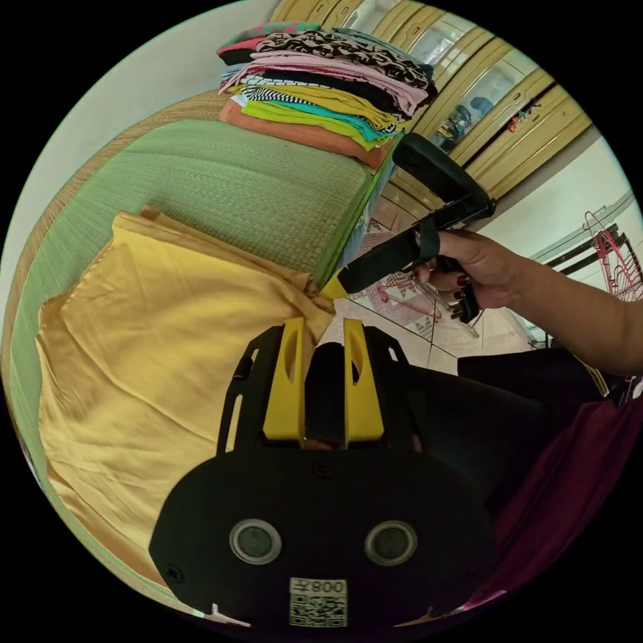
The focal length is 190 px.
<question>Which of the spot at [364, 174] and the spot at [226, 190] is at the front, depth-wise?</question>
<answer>spot at [226, 190]</answer>
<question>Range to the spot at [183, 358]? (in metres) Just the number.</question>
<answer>0.208</answer>
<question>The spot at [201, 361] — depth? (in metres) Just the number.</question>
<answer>0.214</answer>
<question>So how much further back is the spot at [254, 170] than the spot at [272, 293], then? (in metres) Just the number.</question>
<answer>0.108</answer>
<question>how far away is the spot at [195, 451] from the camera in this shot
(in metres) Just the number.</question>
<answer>0.180</answer>
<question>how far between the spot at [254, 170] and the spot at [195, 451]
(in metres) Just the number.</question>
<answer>0.581</answer>
